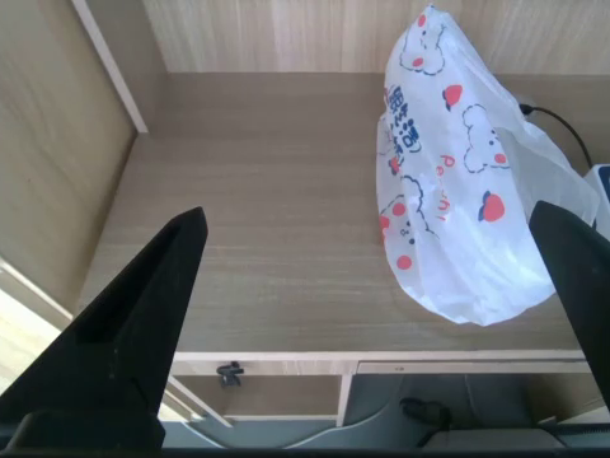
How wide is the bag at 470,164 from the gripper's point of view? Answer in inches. 11.3 inches
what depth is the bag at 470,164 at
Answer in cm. 40.9 centimetres
